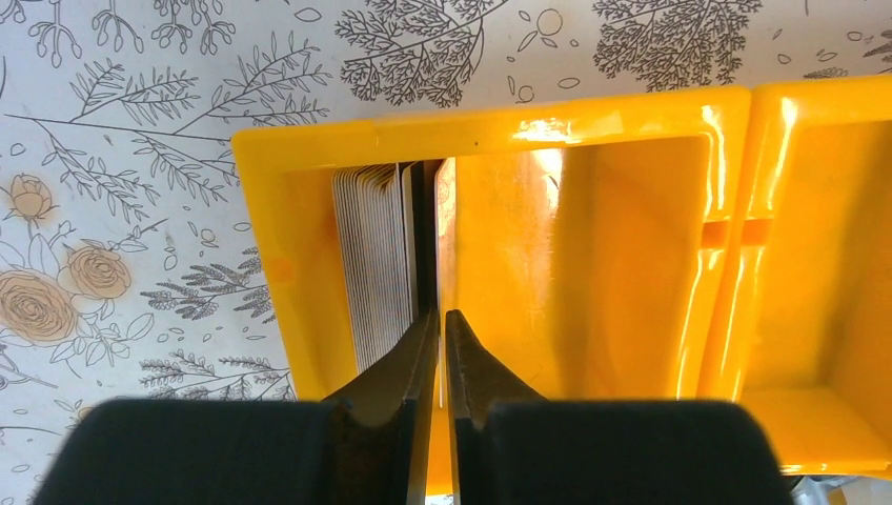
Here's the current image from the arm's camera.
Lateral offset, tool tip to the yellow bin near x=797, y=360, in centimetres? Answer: 17.3 centimetres to the right, approximately.
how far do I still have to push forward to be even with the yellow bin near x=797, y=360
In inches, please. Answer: That'd be 0.8 inches.
